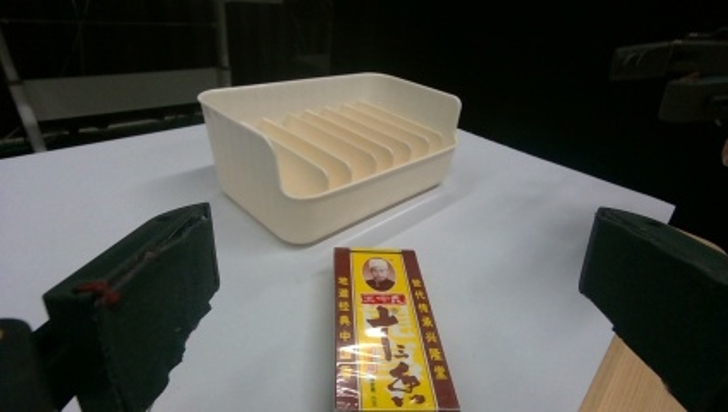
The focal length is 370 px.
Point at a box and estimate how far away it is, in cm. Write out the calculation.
Position in the image: (392, 335)
Edge pixels: (336, 330), (435, 329)
Size in the image = √((435 − 336)² + (330 − 329)²) = 99 px
Actual size ≈ 5.6 cm
Distance from the camera = focal length × actual size ÷ size in the image = 370 × 5.6 ÷ 99 = 20.9 cm
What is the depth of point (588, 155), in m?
0.789
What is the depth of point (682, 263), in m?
0.064
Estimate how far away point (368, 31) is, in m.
1.424
